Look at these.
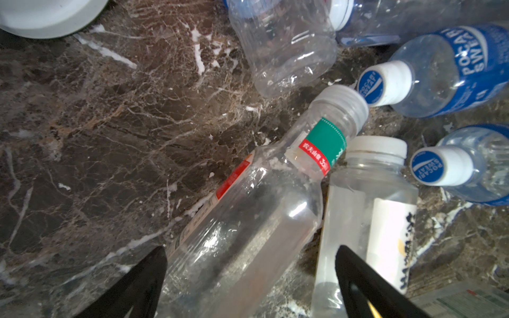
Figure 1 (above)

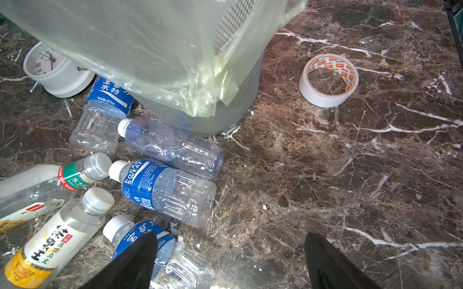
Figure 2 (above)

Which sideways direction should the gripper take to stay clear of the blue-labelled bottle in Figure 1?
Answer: left
